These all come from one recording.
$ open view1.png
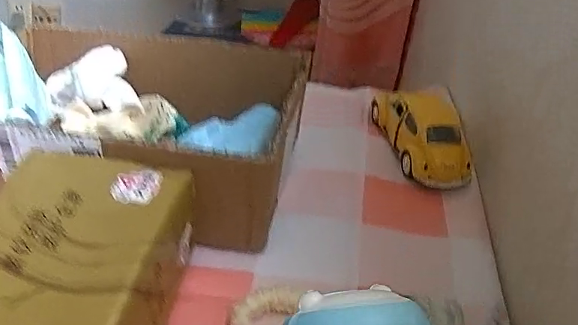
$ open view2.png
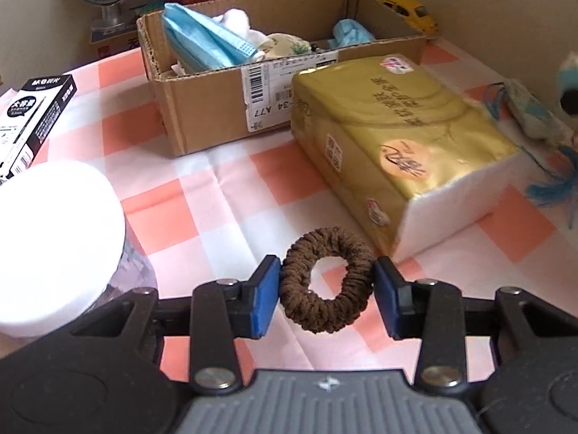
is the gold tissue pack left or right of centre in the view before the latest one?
left
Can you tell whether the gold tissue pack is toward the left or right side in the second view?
right
